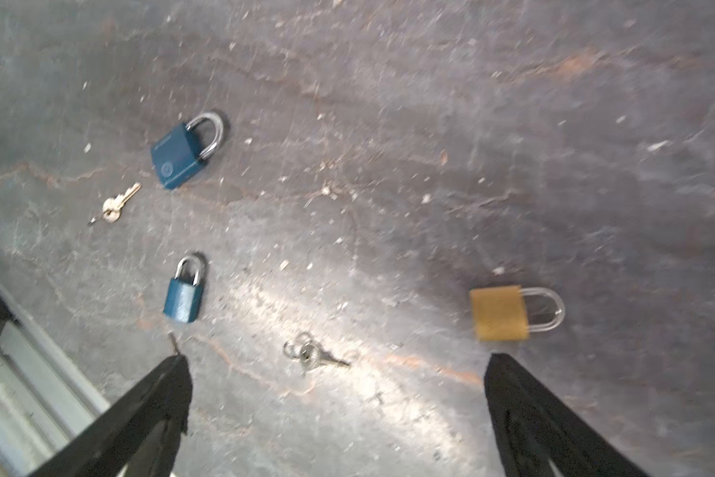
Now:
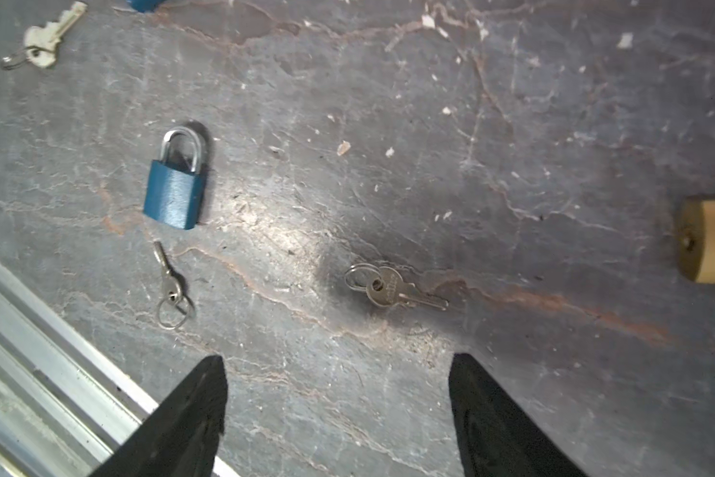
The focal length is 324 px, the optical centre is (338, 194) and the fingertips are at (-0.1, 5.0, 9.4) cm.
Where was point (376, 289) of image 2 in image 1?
[306, 358]
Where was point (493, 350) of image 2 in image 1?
[381, 399]
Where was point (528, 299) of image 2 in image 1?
[397, 360]
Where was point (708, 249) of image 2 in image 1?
[476, 318]
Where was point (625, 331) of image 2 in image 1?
[456, 379]
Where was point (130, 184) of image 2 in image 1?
[157, 294]
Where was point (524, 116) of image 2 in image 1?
[380, 242]
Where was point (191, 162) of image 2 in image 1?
[194, 278]
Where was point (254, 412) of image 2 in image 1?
[229, 463]
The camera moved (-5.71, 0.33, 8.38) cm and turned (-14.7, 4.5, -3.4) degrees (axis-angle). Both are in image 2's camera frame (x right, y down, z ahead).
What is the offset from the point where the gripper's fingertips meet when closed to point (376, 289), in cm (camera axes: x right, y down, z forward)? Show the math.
Match in image 1: (306, 358)
Lens distortion: small
Corrected for the turn = (306, 358) rotated by (14.7, -4.5, 3.4) degrees = (277, 262)
Parallax in x = 277 - 376 = -99 px
Pixels from centre = 277 - 338 = -61 px
Depth = (focal length * move right - pixels from centre * move ahead) / parallax = (324 * (-5.71) - (-61) * 8.38) / (-99) = (-1850.04 - (-511.18)) / (-99) = -1338.86 / (-99) = 13.5 cm
Right of the camera: about 1.6 cm
Down from the camera: about 3.7 cm
Offset = (right, down, depth) - fingertips = (1.6, 3.7, 13.5) - (-0.1, 5.0, 9.4) = (1.7, -1.3, 4.1) cm
Would closing now pinch that exact spot? no
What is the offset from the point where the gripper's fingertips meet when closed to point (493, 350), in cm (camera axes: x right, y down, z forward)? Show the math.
Match in image 1: (381, 399)
Lens distortion: small
Corrected for the turn = (381, 399) rotated by (14.7, -4.5, 3.4) degrees = (343, 297)
Parallax in x = 343 - 493 = -150 px
Pixels from centre = 343 - 338 = 5 px
Depth = (focal length * move right - pixels from centre * move ahead) / parallax = (324 * (-5.71) - 5 * 8.38) / (-150) = (-1850.04 - 41.9) / (-150) = -1891.94 / (-150) = 12.6 cm
Right of the camera: about 6.0 cm
Down from the camera: about 5.7 cm
Offset = (right, down, depth) - fingertips = (6.0, 5.7, 12.6) - (-0.1, 5.0, 9.4) = (6.1, 0.7, 3.2) cm
Would closing now pinch that exact spot? no
